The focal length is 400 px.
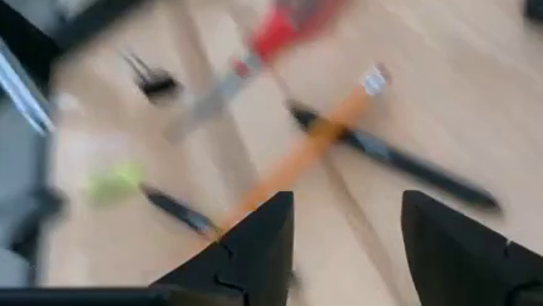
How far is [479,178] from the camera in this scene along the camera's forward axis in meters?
0.192

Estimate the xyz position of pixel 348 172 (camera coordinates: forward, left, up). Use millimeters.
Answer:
(232, -46, -11)

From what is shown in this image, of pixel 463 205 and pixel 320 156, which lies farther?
pixel 320 156

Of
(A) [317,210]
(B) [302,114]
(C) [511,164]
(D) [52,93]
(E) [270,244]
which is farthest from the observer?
(D) [52,93]

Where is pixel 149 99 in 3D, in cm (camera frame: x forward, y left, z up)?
(37.1, 11.0, 4.9)

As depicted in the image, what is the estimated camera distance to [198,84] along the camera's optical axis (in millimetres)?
348

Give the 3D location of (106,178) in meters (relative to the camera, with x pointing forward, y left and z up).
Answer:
(0.331, 0.131, -0.020)

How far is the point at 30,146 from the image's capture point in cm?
43.5

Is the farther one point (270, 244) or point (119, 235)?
point (119, 235)

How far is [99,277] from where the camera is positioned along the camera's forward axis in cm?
28.9

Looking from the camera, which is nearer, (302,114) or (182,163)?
(302,114)

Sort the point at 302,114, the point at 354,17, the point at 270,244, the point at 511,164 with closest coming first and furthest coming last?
1. the point at 270,244
2. the point at 511,164
3. the point at 302,114
4. the point at 354,17

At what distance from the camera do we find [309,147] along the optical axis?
25.3 centimetres

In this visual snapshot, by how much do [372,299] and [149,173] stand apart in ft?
0.655

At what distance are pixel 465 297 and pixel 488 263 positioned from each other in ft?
0.033

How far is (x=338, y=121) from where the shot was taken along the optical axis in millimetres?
240

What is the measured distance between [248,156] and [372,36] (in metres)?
0.122

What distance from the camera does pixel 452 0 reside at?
25.6 cm

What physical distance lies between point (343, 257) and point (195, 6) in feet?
1.052

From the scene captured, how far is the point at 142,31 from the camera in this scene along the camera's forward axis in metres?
0.448

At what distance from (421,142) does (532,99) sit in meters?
0.062

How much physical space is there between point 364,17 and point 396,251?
17.8 centimetres

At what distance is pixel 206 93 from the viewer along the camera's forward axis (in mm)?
334
